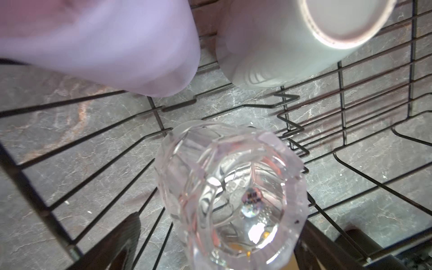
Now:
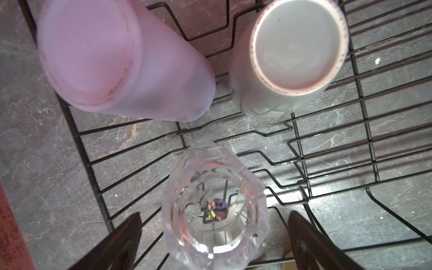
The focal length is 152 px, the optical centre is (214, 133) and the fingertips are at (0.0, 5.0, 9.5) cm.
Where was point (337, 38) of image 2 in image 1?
out of view
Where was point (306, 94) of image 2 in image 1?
[353, 47]
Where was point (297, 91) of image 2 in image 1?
[345, 43]
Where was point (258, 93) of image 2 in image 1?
[280, 49]
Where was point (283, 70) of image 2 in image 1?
[329, 14]
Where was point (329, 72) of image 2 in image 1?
[379, 19]
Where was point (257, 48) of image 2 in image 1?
out of view
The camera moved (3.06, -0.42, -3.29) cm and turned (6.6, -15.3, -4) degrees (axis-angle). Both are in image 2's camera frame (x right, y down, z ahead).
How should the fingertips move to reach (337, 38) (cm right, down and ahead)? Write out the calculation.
Match in image 1: out of view, so can't triangulate
Estimated depth ≈ 8.2 cm
Right of the camera ≈ 6.7 cm
Down from the camera ≈ -4.8 cm
Offset = (right, down, depth) - fingertips = (6.7, -4.8, 8.2) - (0.0, 5.0, 9.5) = (6.7, -9.8, -1.3) cm
If I closed now, would that point be between the fingertips? no
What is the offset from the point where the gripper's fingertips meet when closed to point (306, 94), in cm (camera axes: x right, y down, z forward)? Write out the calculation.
Match in image 1: (353, 47)
Lens distortion: small
Corrected for the turn = (353, 47) rotated by (-6.6, 15.3, 4) degrees = (447, 56)
Shift in x = 447 - 306 = 141 px
Pixels from centre = 447 - 214 = 233 px
Depth = (focal length * move right - pixels from centre * move ahead) / shift = (152 * 3.06 - 233 * (-3.29)) / 141 = (465.12 - (-766.57)) / 141 = 1231.69 / 141 = 8.7 cm
Right of the camera = (x - centre x) * depth / focal length = (306 - 214) * 8.7 / 152 = 5.3 cm
Down from the camera = (y - centre y) * depth / focal length = (94 - 133) * 8.7 / 152 = -2.2 cm
Offset = (right, down, depth) - fingertips = (5.3, -2.2, 8.7) - (0.0, 5.0, 9.5) = (5.3, -7.2, -0.8) cm
If I closed now, would that point be between the fingertips? no
